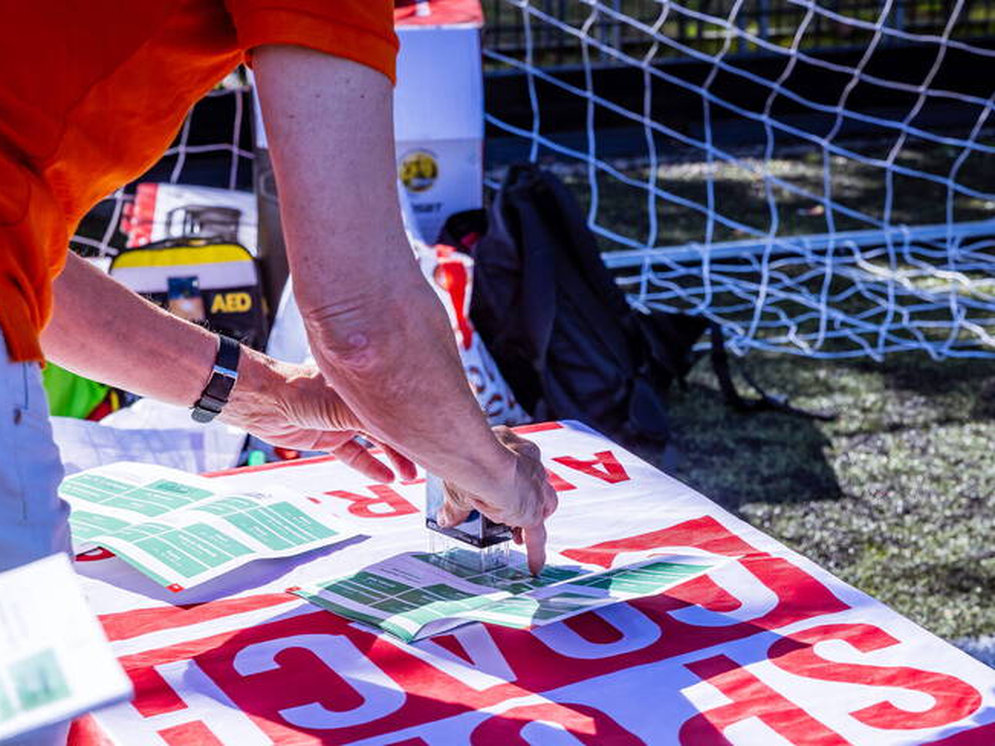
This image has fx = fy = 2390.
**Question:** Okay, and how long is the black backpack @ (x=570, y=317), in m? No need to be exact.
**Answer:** 0.47 m

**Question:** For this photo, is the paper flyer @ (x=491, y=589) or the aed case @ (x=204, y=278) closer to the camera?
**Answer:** The paper flyer

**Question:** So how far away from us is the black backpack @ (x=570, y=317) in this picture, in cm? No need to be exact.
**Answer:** 379 cm

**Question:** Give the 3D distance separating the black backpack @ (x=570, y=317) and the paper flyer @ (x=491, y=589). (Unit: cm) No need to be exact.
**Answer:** 186 cm

